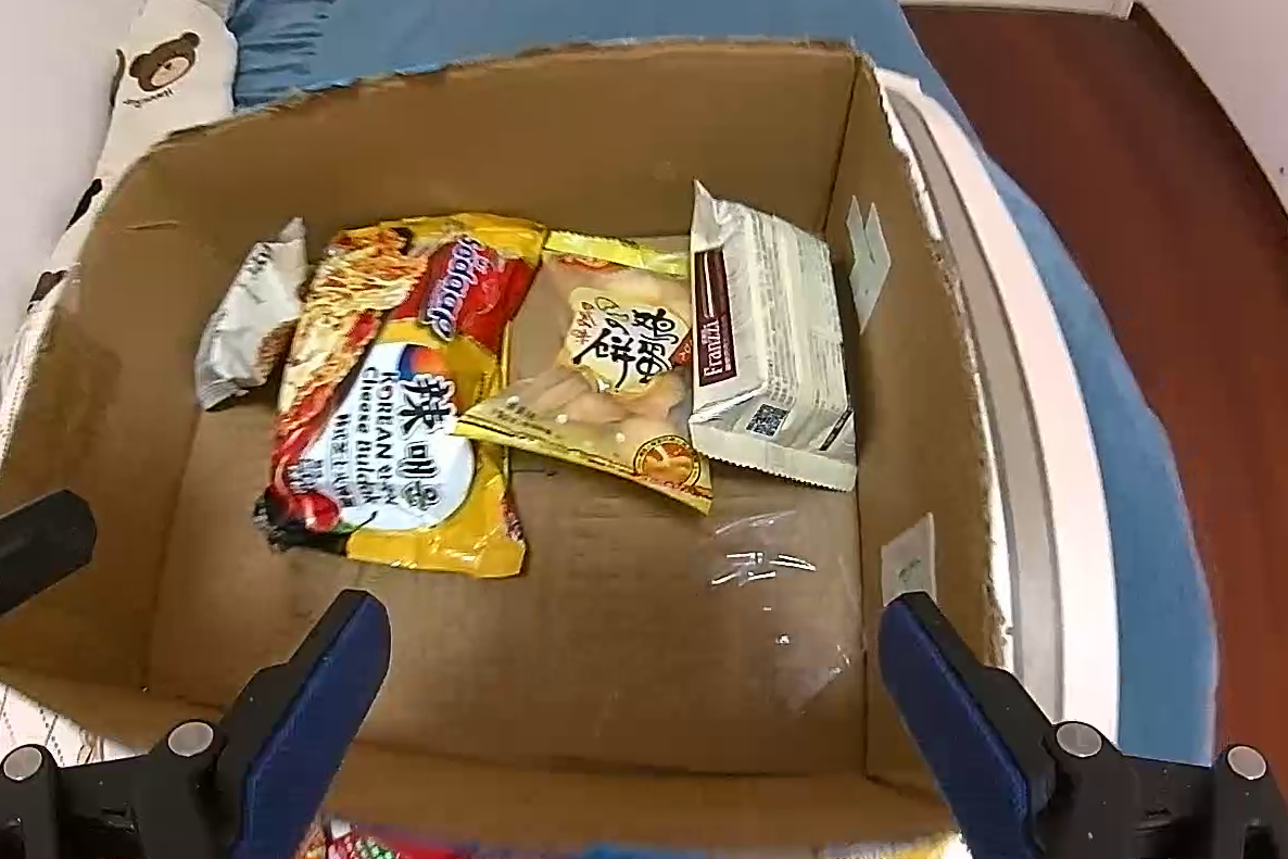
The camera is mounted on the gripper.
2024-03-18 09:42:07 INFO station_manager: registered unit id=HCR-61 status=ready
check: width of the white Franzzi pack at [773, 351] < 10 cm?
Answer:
yes
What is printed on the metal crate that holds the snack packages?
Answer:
The snack packages are in a cardboard box, not a metal crate.
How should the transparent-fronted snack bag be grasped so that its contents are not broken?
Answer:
Gently, by its sealed edge
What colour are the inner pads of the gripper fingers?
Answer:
Dark blue
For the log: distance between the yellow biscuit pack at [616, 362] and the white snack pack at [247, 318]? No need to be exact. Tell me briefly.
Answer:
17 cm
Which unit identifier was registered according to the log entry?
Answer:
The registered unit identifier is HCR-61.
